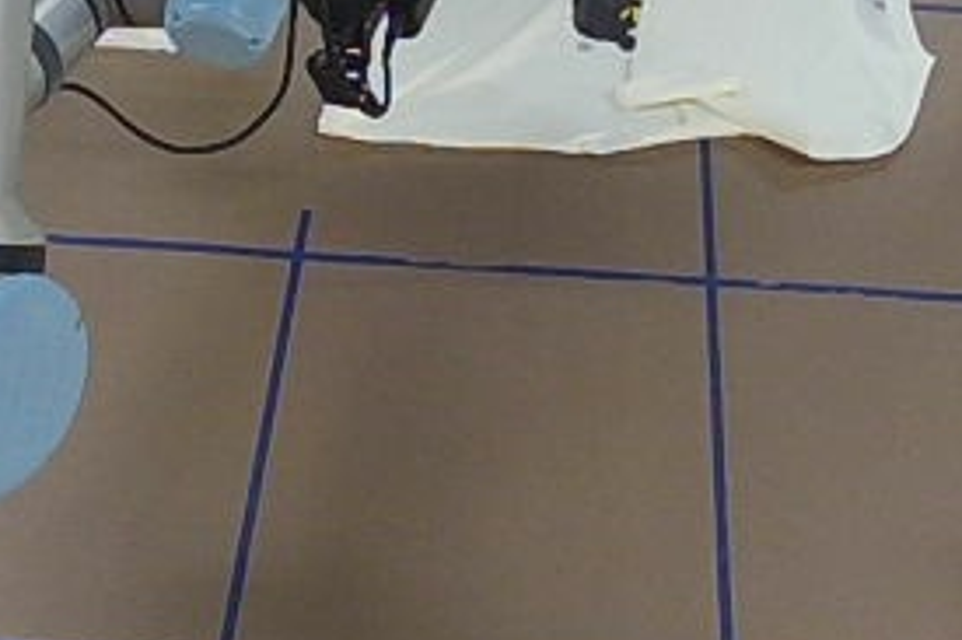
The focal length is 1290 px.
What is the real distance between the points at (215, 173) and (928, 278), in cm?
70.9
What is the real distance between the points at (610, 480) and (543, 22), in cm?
55.9
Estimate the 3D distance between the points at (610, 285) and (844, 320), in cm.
22.1
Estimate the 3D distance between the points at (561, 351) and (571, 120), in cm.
28.4
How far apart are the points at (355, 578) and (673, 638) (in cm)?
26.2
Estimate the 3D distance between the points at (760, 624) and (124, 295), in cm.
64.5
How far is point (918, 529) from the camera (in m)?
1.086
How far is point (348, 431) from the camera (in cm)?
113.9
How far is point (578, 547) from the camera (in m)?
1.075
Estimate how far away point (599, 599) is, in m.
1.051
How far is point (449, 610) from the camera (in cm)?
104.3
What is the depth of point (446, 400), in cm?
115.5
